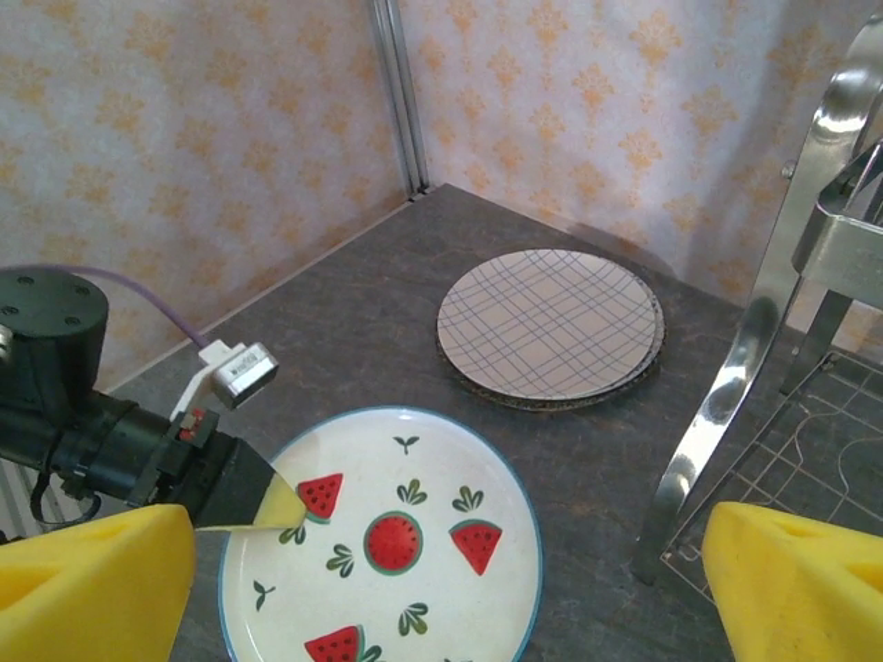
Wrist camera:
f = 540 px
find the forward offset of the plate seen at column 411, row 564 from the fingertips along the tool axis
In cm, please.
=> 18.0 cm.
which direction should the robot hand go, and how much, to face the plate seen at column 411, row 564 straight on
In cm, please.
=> Left: 2.4 cm and down: 22.2 cm.
